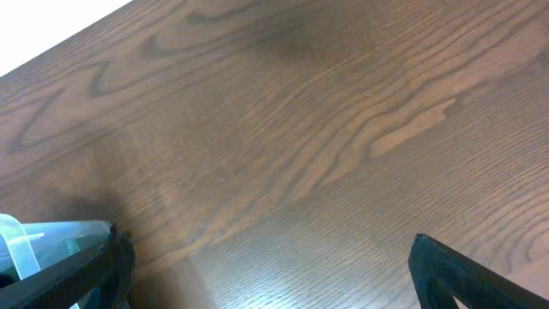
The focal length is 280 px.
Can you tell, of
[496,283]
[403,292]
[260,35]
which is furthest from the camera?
[260,35]

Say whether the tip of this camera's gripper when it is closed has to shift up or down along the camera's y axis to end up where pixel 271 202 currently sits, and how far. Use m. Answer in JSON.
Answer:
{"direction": "down", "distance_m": 0.025}

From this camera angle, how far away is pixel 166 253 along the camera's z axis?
345 mm

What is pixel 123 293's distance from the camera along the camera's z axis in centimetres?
8.8

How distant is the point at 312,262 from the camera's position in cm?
32.7

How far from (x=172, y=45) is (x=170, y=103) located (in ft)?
0.265

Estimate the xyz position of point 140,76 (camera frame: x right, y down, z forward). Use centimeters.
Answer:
(-17.7, -10.3, 37.3)

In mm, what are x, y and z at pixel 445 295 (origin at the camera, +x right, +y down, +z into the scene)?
(51, 42, 81)

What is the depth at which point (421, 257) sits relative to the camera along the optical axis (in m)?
0.087

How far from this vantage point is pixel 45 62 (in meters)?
0.389

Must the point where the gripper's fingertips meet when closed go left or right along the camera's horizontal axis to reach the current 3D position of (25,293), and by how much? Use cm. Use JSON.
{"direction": "left", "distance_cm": 5.4}

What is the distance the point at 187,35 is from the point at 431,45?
313 millimetres

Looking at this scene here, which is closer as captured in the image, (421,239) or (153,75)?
(421,239)

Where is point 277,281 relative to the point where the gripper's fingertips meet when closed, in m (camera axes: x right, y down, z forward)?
(0.007, 0.116, 0.234)

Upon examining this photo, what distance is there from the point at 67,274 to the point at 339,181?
0.296 metres

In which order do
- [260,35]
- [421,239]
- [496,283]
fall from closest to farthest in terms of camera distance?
1. [496,283]
2. [421,239]
3. [260,35]

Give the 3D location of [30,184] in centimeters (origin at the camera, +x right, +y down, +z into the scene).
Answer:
(-32.6, 4.3, 37.2)

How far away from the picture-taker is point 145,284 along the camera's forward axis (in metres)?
0.343

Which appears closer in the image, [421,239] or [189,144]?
[421,239]

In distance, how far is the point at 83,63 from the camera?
38.3cm

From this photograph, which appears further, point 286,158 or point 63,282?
point 286,158

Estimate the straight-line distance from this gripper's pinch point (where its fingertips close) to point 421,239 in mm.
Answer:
49

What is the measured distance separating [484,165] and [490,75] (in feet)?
0.353

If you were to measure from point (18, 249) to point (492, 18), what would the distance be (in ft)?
1.780

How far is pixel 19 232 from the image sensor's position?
0.226 meters

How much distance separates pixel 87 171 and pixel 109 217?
69mm

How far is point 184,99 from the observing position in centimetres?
36.3
